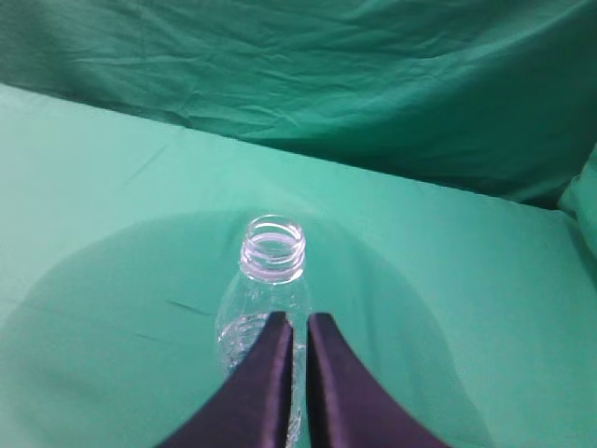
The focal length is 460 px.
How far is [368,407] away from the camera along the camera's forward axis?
0.075m

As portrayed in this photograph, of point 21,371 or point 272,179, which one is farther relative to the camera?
point 272,179

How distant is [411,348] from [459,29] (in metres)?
0.362

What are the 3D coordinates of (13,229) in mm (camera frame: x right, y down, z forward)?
(-290, 22, 466)

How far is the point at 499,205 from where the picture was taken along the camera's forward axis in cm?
57.4

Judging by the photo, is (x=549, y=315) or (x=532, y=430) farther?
(x=549, y=315)

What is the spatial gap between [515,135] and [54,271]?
541 mm

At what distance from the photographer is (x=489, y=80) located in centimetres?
54.3

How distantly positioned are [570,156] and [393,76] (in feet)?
0.791

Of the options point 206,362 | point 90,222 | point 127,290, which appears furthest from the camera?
point 90,222

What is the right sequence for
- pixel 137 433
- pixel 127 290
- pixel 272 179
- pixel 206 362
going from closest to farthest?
1. pixel 137 433
2. pixel 206 362
3. pixel 127 290
4. pixel 272 179

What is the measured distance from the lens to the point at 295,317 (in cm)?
40.6

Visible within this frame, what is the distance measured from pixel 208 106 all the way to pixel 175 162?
13.2 centimetres

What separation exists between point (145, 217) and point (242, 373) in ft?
1.458

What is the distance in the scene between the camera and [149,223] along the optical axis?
49.2 centimetres

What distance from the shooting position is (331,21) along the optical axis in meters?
0.575

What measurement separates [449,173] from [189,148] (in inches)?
14.13

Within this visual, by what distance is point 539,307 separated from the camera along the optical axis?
1.436 feet

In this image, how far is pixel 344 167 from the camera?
0.621m

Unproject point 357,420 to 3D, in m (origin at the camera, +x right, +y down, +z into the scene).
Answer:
(0.009, 0.033, 0.071)

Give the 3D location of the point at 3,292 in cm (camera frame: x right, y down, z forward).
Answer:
(-25.8, 7.4, 40.1)

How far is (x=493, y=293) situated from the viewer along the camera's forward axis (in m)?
0.448
